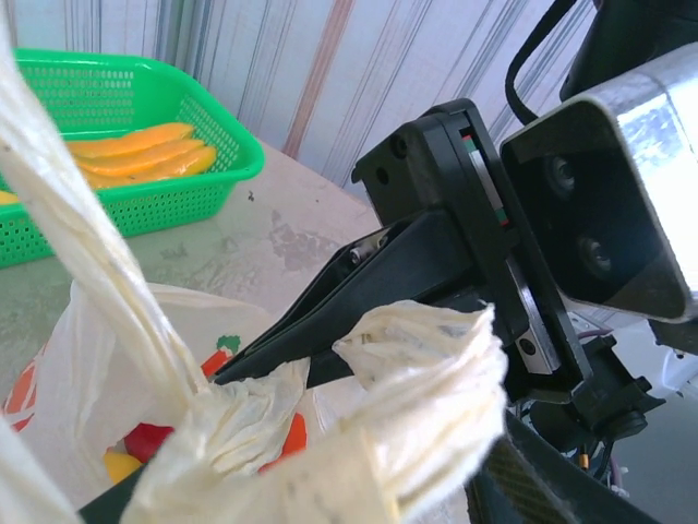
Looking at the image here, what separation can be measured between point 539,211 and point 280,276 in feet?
1.458

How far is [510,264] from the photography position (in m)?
0.126

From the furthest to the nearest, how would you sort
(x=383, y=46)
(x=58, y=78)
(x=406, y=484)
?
(x=383, y=46)
(x=58, y=78)
(x=406, y=484)

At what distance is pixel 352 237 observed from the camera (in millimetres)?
638

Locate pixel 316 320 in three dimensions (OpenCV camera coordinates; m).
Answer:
(-0.007, 0.016, 0.114)

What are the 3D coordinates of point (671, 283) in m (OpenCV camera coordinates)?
(0.055, 0.004, 0.071)

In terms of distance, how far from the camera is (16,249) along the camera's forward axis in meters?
0.377

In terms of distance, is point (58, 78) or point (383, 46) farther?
point (383, 46)

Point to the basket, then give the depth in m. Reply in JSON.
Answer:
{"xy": [143, 213], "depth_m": 0.444}

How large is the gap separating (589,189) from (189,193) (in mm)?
443

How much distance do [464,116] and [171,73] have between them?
0.569m

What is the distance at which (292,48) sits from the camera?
699 mm

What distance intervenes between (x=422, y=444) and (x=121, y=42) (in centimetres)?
78.7

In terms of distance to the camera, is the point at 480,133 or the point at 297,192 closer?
the point at 480,133

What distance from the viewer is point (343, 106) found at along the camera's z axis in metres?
0.719

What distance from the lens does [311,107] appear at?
0.740 metres

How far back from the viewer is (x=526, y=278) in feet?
0.428

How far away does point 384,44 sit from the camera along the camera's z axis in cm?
64.6

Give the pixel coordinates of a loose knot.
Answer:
(235, 419)
